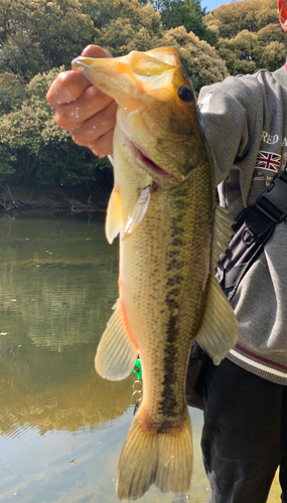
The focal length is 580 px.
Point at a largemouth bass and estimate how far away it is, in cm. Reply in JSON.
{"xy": [161, 261], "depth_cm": 56.7}
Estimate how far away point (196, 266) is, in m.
0.58
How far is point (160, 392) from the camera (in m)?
0.60
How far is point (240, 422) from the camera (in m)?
0.70
